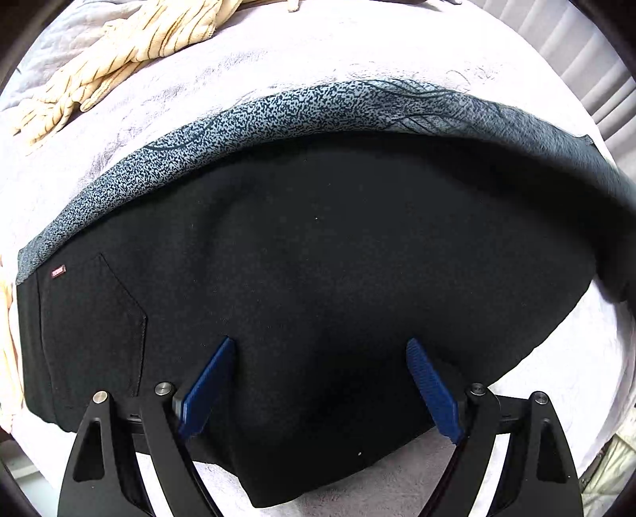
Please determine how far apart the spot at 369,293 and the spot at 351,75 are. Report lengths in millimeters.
I get 224 mm.

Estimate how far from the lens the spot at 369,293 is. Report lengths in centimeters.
About 14.8 cm.

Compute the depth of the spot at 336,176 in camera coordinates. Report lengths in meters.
About 0.165 m.

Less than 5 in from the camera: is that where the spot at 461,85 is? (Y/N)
N

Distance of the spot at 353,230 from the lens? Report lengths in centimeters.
Estimated at 15.7 cm.

